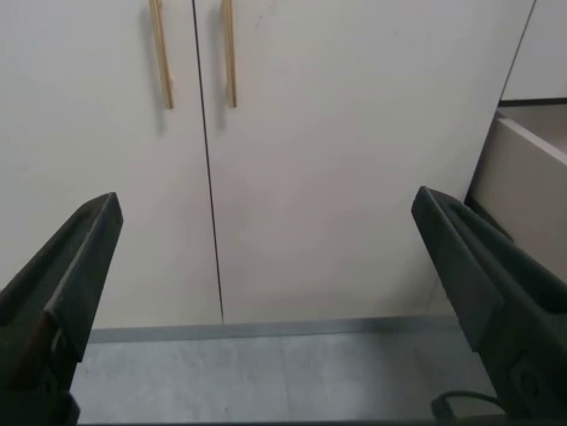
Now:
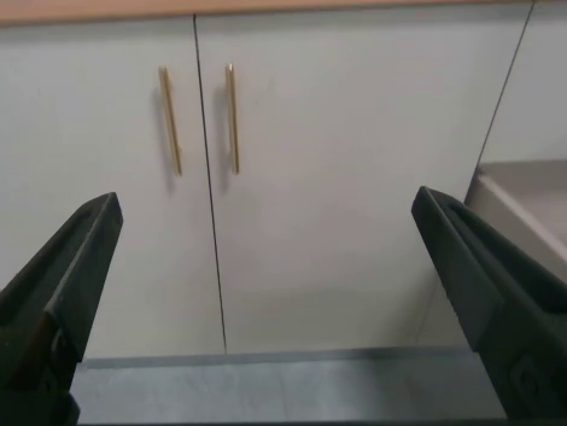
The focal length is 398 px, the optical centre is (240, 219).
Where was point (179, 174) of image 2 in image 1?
[170, 109]
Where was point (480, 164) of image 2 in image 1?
[500, 108]
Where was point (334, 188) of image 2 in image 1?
[341, 131]
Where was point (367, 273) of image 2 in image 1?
[375, 232]
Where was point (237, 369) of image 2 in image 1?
[235, 343]
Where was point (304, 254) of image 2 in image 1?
[307, 209]
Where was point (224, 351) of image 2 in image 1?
[222, 321]
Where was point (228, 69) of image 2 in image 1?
out of view
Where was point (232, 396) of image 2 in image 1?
[229, 370]
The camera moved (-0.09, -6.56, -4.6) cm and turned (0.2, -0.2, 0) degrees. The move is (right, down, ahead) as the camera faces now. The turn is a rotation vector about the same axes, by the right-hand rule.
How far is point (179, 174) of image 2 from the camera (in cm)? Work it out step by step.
Same point in image 1: (170, 109)
Lens distortion: small
Without the rotation = (170, 109) rotated by (-0.2, 0.2, 0) degrees = (171, 111)
Shift in y = 111 - 174 = -63 px
Pixels from centre = 111 - 219 = -108 px
Depth = (focal length * move down - pixels from centre * move ahead) / shift = (398 * (-6.56) - (-108) * (-4.6)) / (-63) = (-2610.88 - 496.8) / (-63) = -3107.68 / (-63) = 49.3 cm
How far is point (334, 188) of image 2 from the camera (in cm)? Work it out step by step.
Same point in image 1: (341, 131)
Lens distortion: small
Without the rotation = (341, 131) rotated by (-0.2, 0.2, 0) degrees = (342, 132)
Shift in y = 132 - 188 = -56 px
Pixels from centre = 132 - 219 = -87 px
Depth = (focal length * move down - pixels from centre * move ahead) / shift = (398 * (-6.56) - (-87) * (-4.6)) / (-56) = (-2610.88 - 400.2) / (-56) = -3011.08 / (-56) = 53.8 cm
